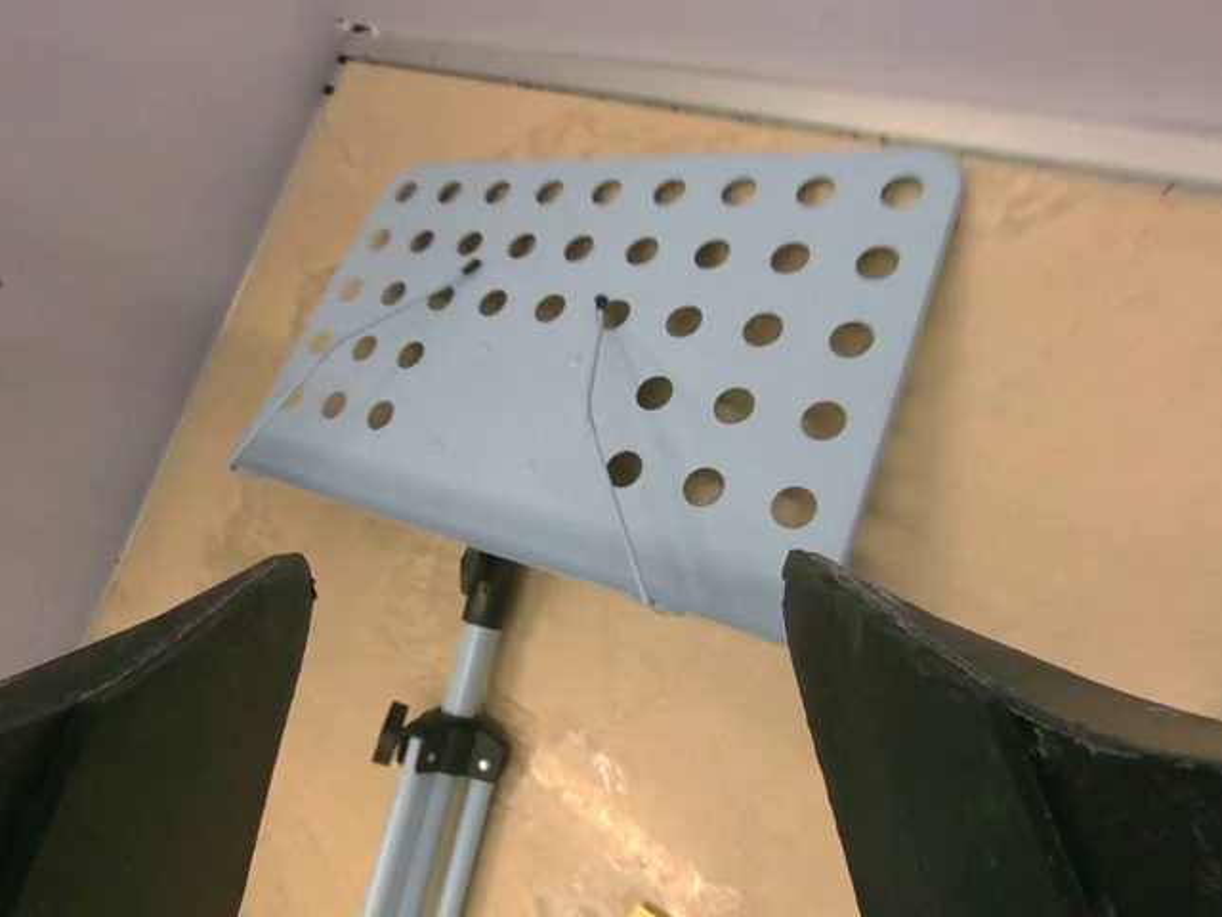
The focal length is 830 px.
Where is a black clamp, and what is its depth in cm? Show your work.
Pixel: (463, 740)
Edges: (380, 731), (509, 756)
Apparent size = sqrt((509 - 380)**2 + (756 - 731)**2) = 131 px
Real size ~ 7.5 cm
Depth = focal length * real size / apparent size = 830 * 7.5 / 131 = 47.5 cm
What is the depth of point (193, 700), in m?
0.102
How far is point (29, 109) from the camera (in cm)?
59.7
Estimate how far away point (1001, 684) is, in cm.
8.6
